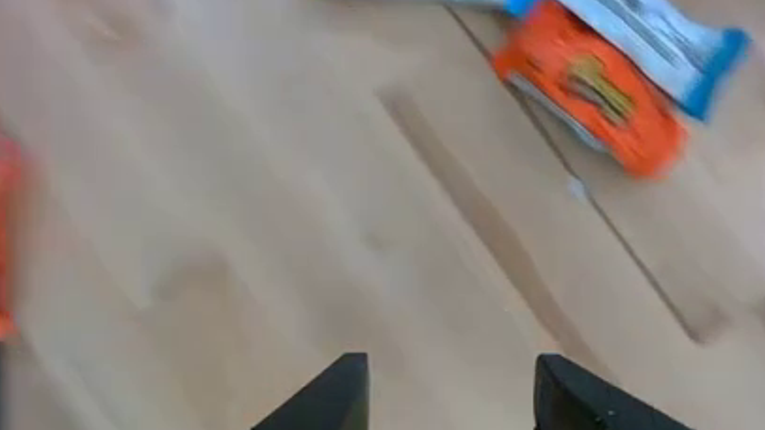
the orange candy at x=592, y=83 lateral side: right
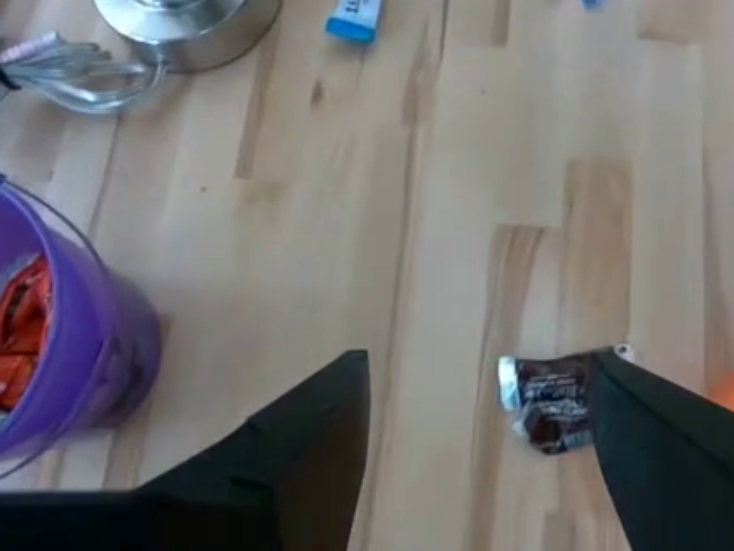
the dark brown candy at x=551, y=391 lateral side: right
